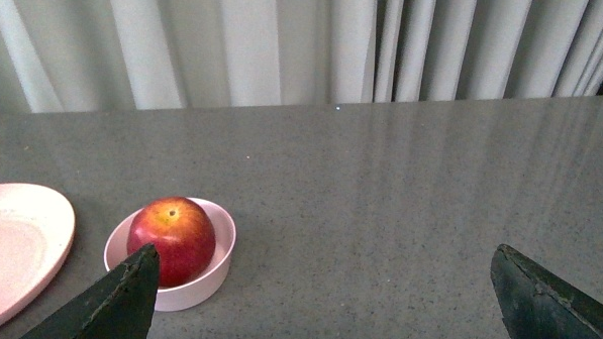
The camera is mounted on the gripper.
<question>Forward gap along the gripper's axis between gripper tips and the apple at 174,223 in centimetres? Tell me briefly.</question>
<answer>The apple at 174,223: 20.6 centimeters.</answer>
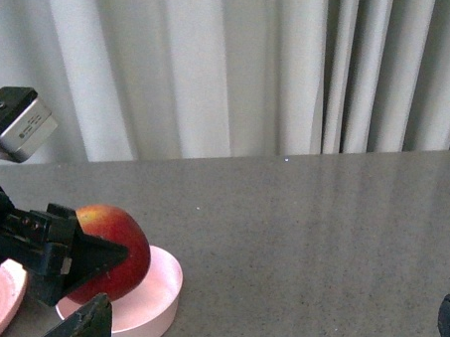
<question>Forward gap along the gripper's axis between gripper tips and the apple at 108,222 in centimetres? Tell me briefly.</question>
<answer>The apple at 108,222: 21.7 centimeters.</answer>
